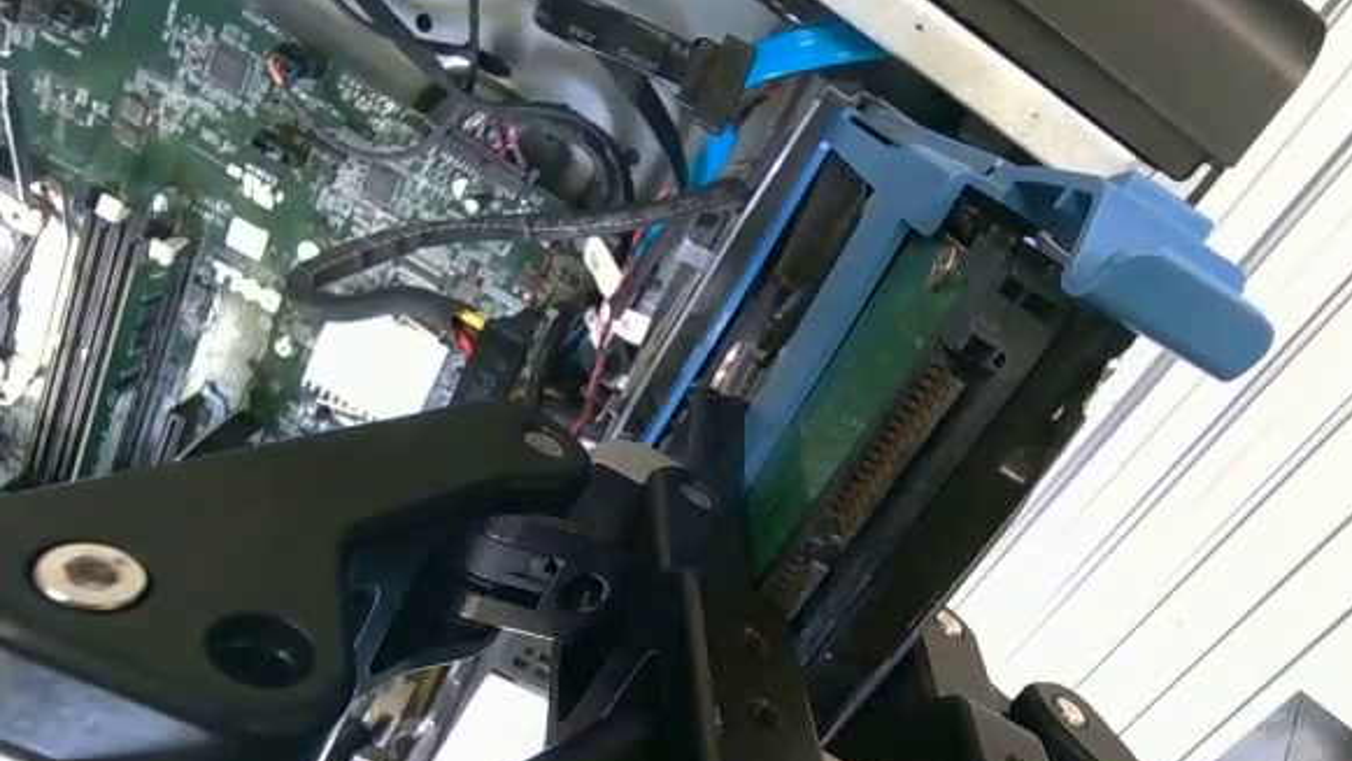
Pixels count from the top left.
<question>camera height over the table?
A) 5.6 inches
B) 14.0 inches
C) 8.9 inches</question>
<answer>B</answer>
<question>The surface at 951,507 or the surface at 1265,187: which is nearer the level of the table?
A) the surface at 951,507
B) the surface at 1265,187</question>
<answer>B</answer>
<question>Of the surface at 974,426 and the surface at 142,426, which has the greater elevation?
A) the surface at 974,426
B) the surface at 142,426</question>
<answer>A</answer>
